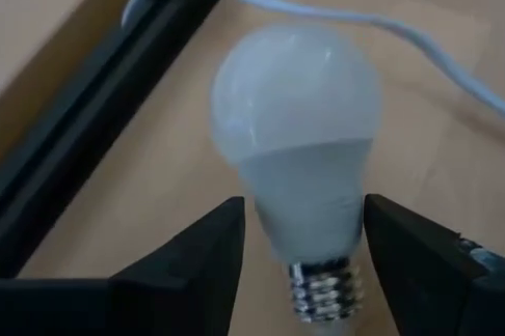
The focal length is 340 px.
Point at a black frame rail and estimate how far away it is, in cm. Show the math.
Position in the image: (62, 170)
Edge pixels: (48, 110), (103, 156)
Size in pixels = sqrt((103 - 48)^2 + (156 - 110)^2) = 72 px
True size ≈ 3.0 cm
Depth = focal length * true size / size in pixels = 340 * 3.0 / 72 = 14.2 cm
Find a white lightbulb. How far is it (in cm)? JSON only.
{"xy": [296, 160], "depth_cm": 8.9}
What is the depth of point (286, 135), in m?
0.09
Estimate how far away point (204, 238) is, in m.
0.07
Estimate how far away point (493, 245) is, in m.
0.12
